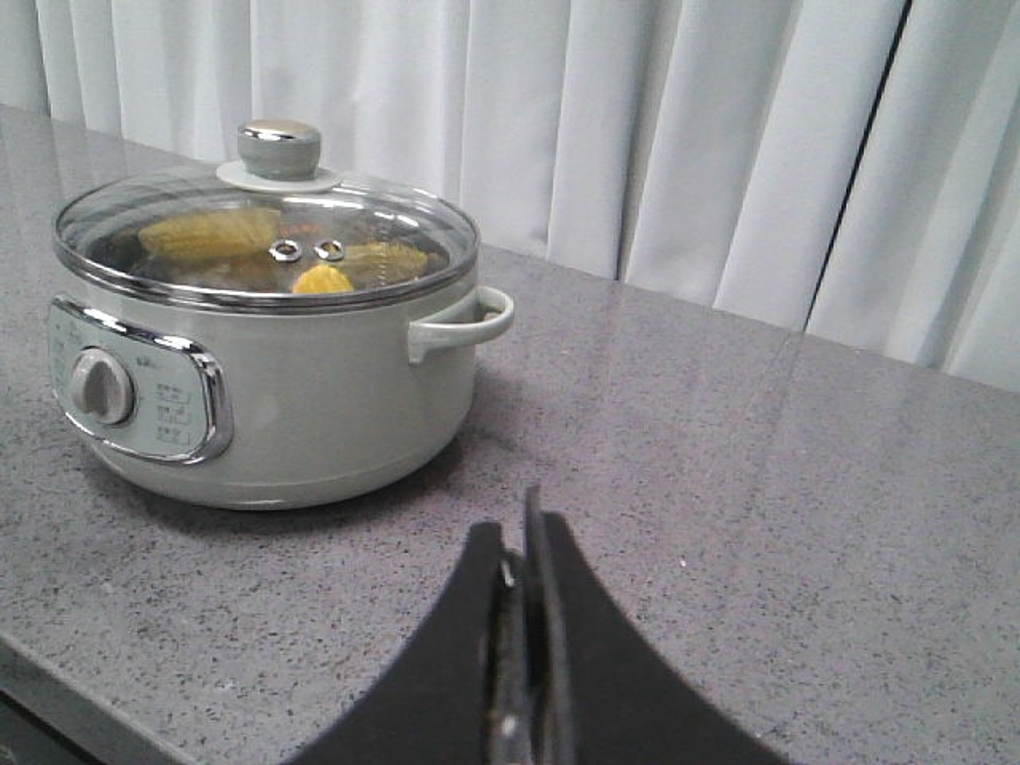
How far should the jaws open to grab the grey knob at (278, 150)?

About 4.5 centimeters.

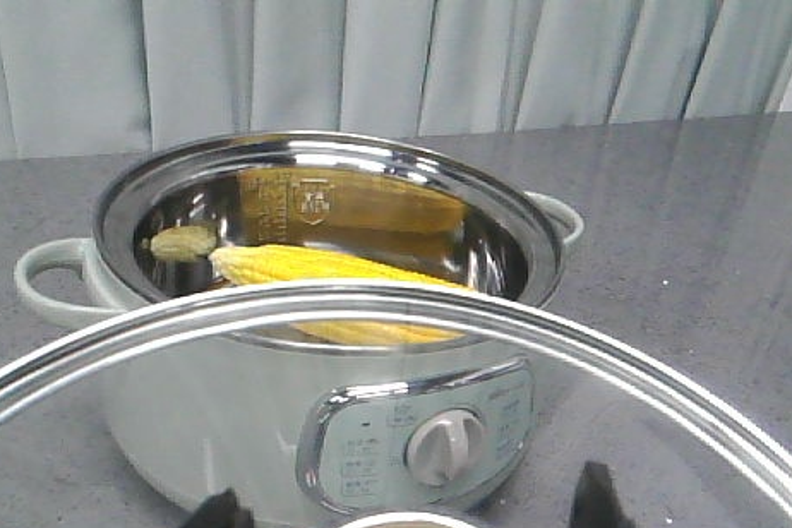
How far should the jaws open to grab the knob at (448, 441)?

About 4.0 centimeters.

